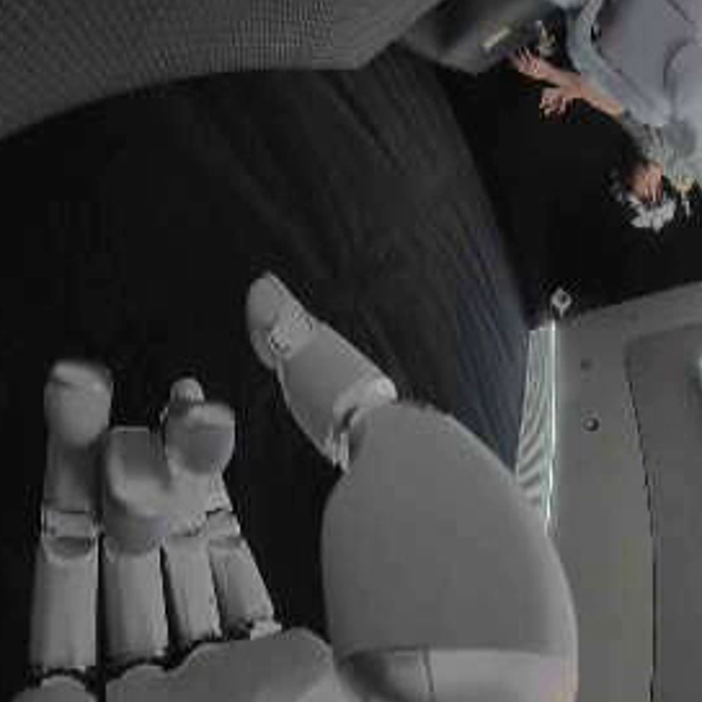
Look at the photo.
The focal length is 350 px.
is pixel (150, 55) behind pixel (362, 143) depth-wise
No.
What distance separates pixel (305, 179) from pixel (362, 143)? (in m) No need to be exact.
Around 0.46 m.
How far back from pixel (308, 58) is pixel (398, 171) along the optical axis? (in m) No need to be exact.
Around 1.09 m.
How far from the camera would you say pixel (298, 241) is? (in m) No need to be exact.
Around 0.98 m.
Quick one: depth of pixel (32, 117)? (in m) No need to be exact.
Around 0.18 m.
From the camera, how far is pixel (305, 179)? (in m) No need to be exact.
Around 1.06 m.
